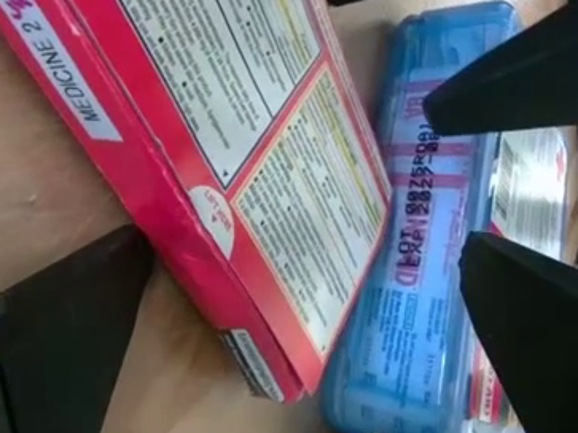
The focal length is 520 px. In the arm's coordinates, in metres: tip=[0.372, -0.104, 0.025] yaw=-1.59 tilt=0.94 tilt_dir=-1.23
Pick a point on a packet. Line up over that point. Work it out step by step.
Packet: at (204, 107)
Spot straight below the gripper: (278, 245)
Offset right in the image ≈ -0.021 m
Offset up in the image ≈ 0.030 m
Image right, in the arm's axes = (cos(yaw), sin(yaw)) = (cos(-1.59), sin(-1.59)) = (-0.019, -1.000)
Image up, in the arm's axes = (-sin(yaw), cos(yaw)) = (1.000, -0.019)
Move = offset right × image right + offset up × image up = -0.021 × (-0.019, -1.000) + 0.030 × (1.000, -0.019) = (0.030, 0.020) m
New position = tip + move = (0.372, -0.104) + (0.030, 0.020) = (0.402, -0.084) m
Length of the move = √(0.030² + 0.020²) = 0.036 m
Lined up before the move (within 0.02 m)? 0.036 ≥ 0.02, so no
